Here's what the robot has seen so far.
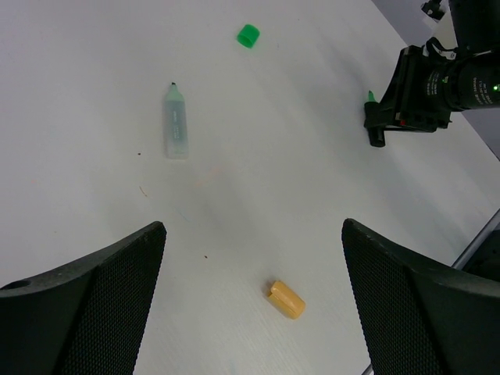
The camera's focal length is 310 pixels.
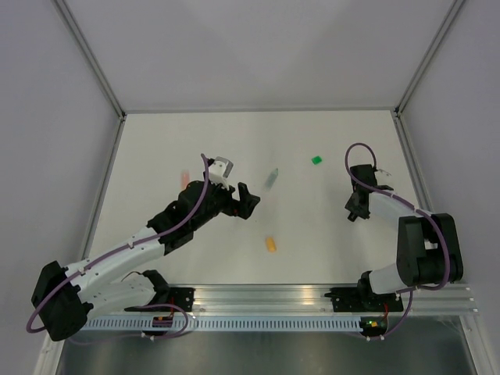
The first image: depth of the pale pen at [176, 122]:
36.6 cm
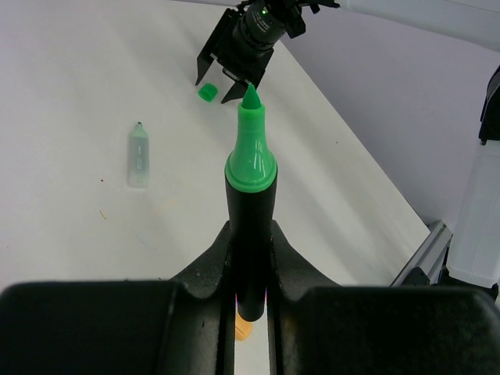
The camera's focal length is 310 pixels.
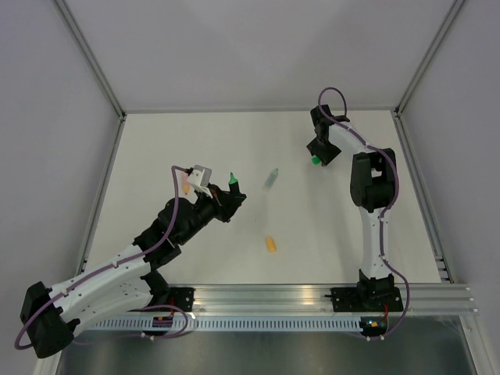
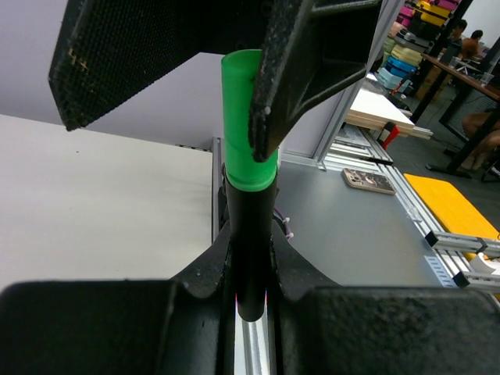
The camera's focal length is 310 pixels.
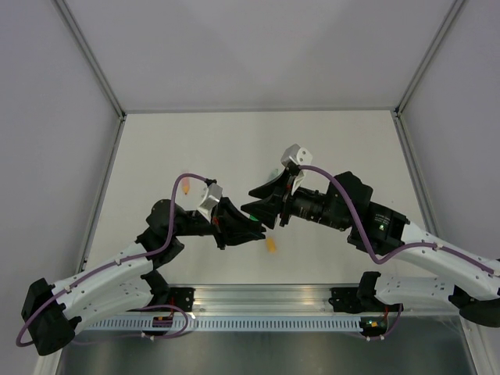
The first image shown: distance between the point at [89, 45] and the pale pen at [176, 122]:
14.4 cm
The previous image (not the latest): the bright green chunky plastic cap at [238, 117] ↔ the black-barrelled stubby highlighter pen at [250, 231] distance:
4.0 cm
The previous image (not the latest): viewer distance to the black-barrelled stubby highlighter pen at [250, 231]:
10.1 cm
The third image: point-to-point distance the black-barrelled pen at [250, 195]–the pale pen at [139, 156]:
34.8 cm
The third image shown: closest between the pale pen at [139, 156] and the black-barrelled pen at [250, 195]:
The black-barrelled pen
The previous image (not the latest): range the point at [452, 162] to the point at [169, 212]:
368.9 cm
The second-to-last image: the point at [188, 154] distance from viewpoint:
71.6 cm
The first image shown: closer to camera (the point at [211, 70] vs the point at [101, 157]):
The point at [101, 157]
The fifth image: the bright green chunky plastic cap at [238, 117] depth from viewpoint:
7.6 cm
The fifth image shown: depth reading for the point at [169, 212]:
55.7 cm
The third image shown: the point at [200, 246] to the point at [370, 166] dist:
46.1 cm
